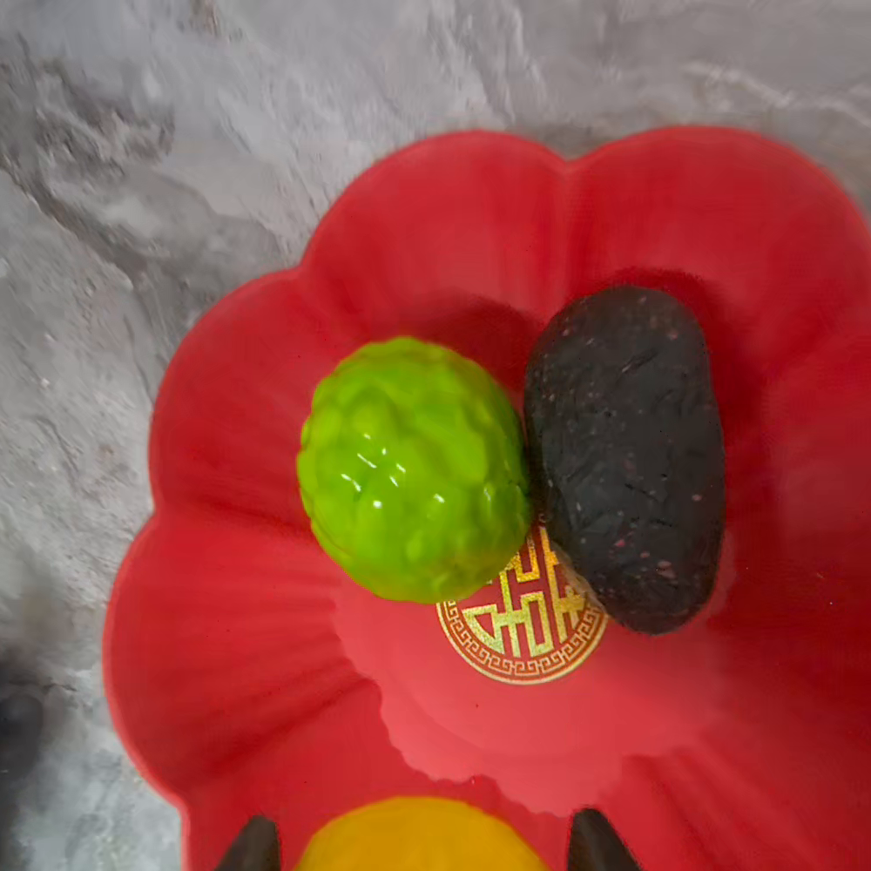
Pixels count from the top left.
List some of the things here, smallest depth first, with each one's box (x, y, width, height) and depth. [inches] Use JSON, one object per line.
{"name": "green bumpy fruit", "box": [297, 338, 236, 266], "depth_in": 5.8}
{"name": "black oval stone", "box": [523, 287, 203, 347], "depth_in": 5.8}

